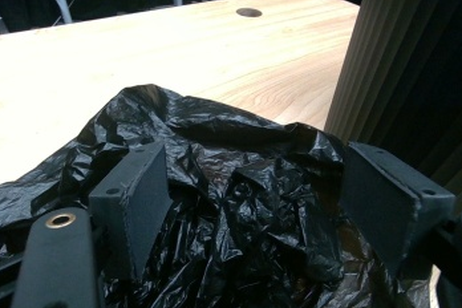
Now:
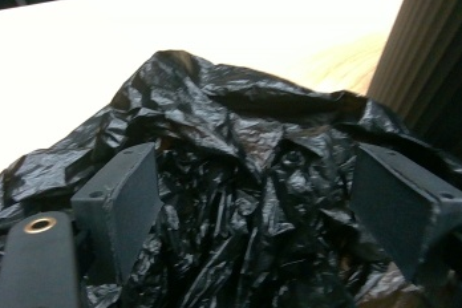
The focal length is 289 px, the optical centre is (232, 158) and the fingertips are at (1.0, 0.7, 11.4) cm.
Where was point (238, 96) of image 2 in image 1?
[201, 128]
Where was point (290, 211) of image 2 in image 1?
[238, 239]
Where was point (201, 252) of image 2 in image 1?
[160, 279]
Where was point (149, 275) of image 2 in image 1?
[108, 303]
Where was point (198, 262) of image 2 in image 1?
[156, 288]
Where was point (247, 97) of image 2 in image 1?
[210, 129]
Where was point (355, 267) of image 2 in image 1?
[309, 287]
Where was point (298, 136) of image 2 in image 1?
[246, 169]
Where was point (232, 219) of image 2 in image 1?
[192, 246]
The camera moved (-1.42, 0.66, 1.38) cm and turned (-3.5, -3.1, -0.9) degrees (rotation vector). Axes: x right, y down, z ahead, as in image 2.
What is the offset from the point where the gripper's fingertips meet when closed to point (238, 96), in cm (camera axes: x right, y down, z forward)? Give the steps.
Match in image 1: (201, 128)
Lens distortion: small
With the camera's turn undone = (201, 128) rotated by (3.5, 3.1, 0.9) degrees = (217, 110)
Parallax in x = 217 − 238 = -21 px
Pixels from centre = 217 − 232 = -15 px
Depth = (focal length × move right − pixels from centre × move ahead) / parallax = (289 × (-1.42) − (-15) × 1.38) / (-21) = (-410.38 − (-20.7)) / (-21) = -389.68 / (-21) = 18.6 cm
Right of the camera = (x − centre x) × depth / focal length = (238 − 232) × 18.6 / 289 = 0.4 cm
Down from the camera = (y − centre y) × depth / focal length = (96 − 158) × 18.6 / 289 = -4.0 cm
From the fingertips = (right, down, depth) − fingertips = (0.4, -4.0, 18.6) − (1.0, 0.7, 11.4) = (-0.6, -4.7, 7.2) cm
If I closed now, would that point be between the fingertips? no
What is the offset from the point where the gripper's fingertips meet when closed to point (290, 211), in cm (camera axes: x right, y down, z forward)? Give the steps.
Match in image 1: (238, 239)
Lens distortion: small
With the camera's turn undone = (238, 239) rotated by (3.5, 3.1, 0.9) degrees = (252, 221)
Parallax in x = 252 − 290 = -38 px
Pixels from centre = 252 − 232 = 20 px
Depth = (focal length × move right − pixels from centre × move ahead) / parallax = (289 × (-1.42) − 20 × 1.38) / (-38) = (-410.38 − 27.6) / (-38) = -437.98 / (-38) = 11.5 cm
Right of the camera = (x − centre x) × depth / focal length = (290 − 232) × 11.5 / 289 = 2.3 cm
Down from the camera = (y − centre y) × depth / focal length = (211 − 158) × 11.5 / 289 = 2.1 cm
From the fingertips = (right, down, depth) − fingertips = (2.3, 2.1, 11.5) − (1.0, 0.7, 11.4) = (1.3, 1.4, 0.1) cm
If I closed now, would that point be between the fingertips? maybe
